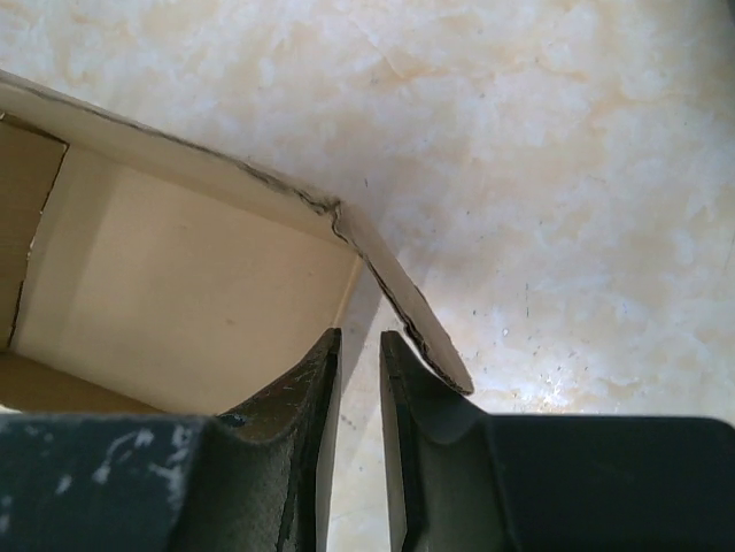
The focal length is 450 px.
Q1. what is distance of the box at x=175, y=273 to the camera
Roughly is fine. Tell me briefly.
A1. Approximately 0.38 meters.

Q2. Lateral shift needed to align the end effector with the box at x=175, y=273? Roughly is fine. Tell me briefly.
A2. Approximately 0.16 meters left.

